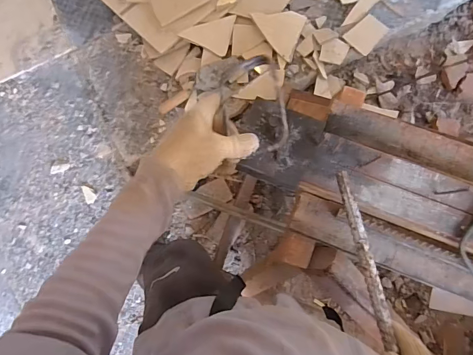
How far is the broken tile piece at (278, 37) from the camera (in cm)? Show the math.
Edge pixels: (252, 19), (306, 19)
Actual size ≈ 19.8 cm
Size in the image = 306 - 252 = 54 px
Focal length ≈ 370 px
Depth = focal length * actual size / size in the image = 370 * 19.8 / 54 = 135.7 cm
